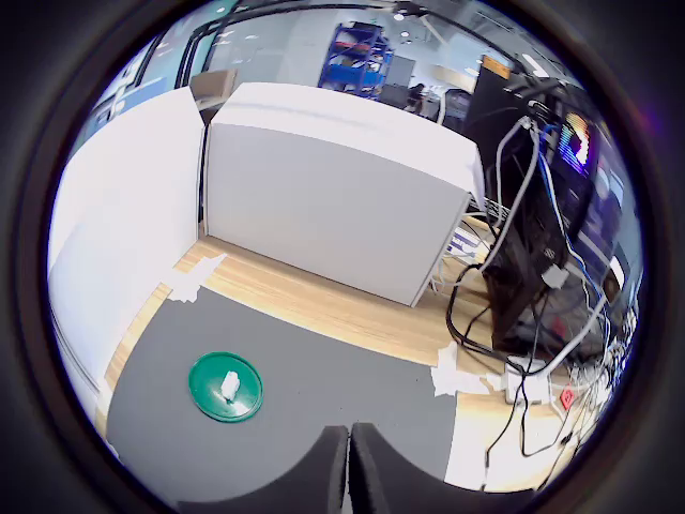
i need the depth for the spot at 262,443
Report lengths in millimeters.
227

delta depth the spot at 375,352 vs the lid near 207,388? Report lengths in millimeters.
93

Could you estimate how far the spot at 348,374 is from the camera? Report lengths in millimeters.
318

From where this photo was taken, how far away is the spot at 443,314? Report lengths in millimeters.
424

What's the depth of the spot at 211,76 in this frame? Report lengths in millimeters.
2118

